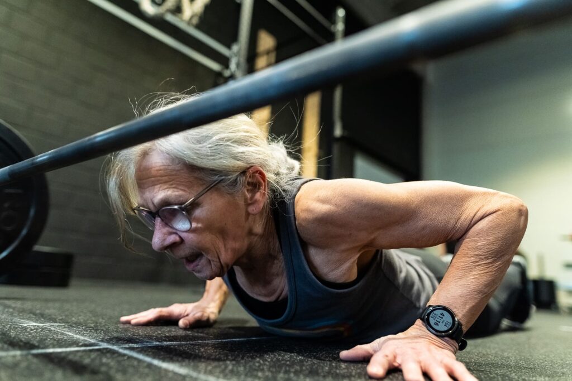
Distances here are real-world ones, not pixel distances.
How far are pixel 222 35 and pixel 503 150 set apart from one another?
12.9 ft

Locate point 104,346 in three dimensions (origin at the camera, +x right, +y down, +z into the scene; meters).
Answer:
(-0.34, 0.30, 0.78)

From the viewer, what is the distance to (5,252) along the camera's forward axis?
4.77ft

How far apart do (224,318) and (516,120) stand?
205 inches

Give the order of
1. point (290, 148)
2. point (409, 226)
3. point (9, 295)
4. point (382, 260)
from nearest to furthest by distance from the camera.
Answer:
point (409, 226), point (382, 260), point (290, 148), point (9, 295)

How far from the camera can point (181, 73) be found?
3.65m

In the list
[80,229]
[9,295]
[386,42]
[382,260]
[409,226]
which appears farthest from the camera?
[80,229]

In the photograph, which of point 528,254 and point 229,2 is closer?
point 229,2

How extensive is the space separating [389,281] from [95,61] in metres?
2.94

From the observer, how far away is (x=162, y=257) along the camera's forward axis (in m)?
3.60

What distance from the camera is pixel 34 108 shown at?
2754 millimetres

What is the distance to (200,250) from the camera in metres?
0.90

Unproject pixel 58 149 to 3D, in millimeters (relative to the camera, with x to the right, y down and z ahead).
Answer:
(-419, -76, 761)

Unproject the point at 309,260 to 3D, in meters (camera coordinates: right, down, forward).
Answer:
(0.05, 0.16, 0.92)

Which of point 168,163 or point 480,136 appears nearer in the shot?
point 168,163

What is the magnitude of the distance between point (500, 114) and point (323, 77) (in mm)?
5927

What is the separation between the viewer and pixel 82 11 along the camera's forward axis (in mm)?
2930

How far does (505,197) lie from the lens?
90 centimetres

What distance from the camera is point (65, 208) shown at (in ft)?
9.61

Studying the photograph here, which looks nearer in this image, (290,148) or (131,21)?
(290,148)

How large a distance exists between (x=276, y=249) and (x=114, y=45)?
9.56ft

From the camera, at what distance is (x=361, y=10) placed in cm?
529

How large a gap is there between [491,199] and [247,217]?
0.54 m
